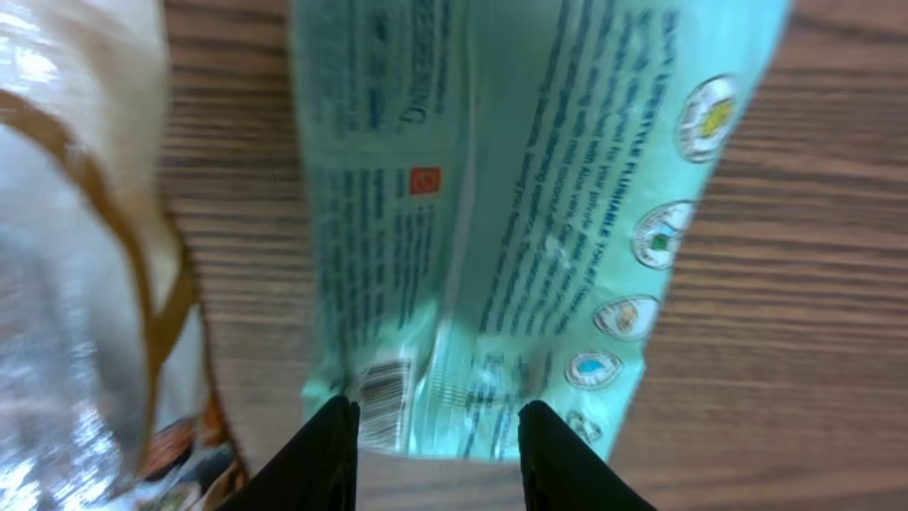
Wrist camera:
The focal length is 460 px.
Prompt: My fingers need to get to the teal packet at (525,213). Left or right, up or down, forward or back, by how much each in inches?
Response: 0.7 inches right, 1.5 inches up, 0.9 inches forward

